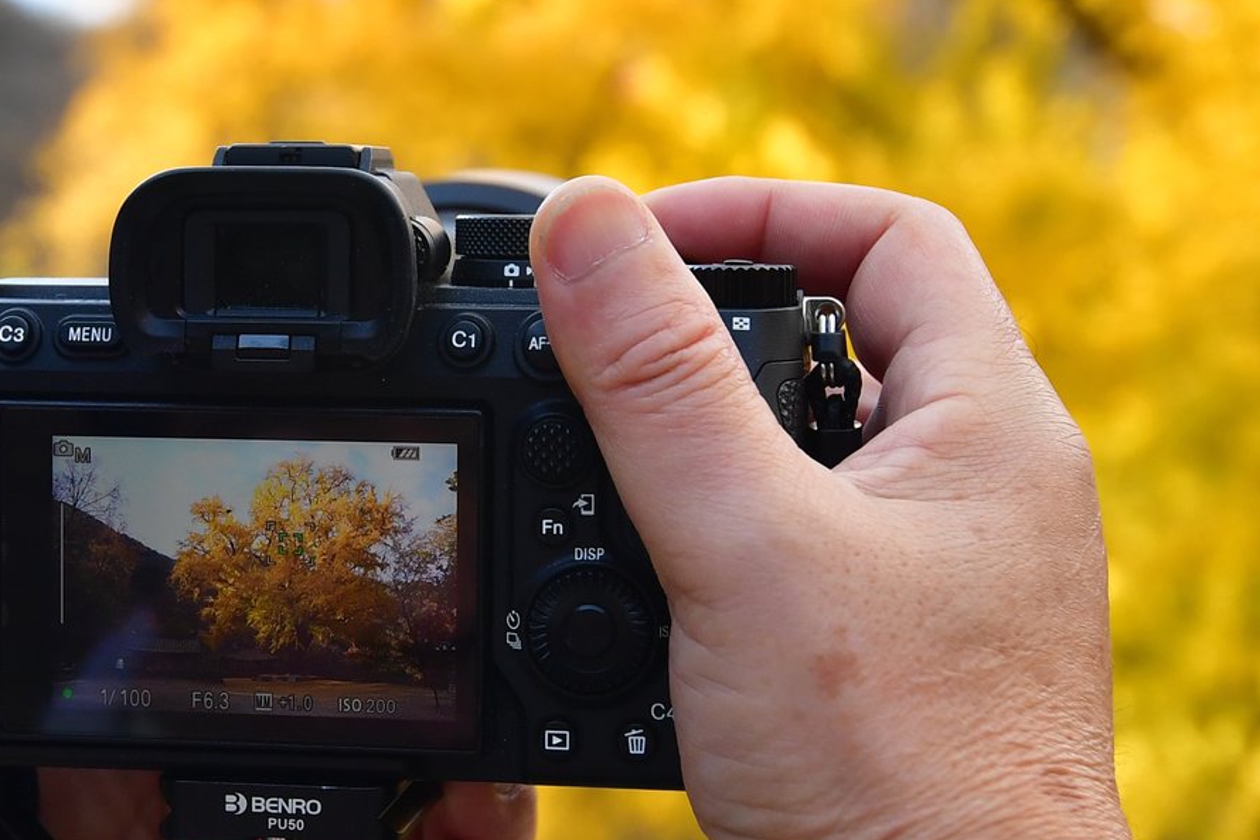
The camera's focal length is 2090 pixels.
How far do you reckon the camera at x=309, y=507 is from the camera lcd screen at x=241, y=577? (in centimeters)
1.4 cm
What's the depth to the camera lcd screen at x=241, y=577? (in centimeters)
29.2 cm
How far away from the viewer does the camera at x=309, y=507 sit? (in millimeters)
291 mm
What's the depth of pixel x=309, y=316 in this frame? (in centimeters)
29.3 cm
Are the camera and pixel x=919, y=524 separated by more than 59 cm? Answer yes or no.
no
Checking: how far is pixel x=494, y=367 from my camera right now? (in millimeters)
297 mm
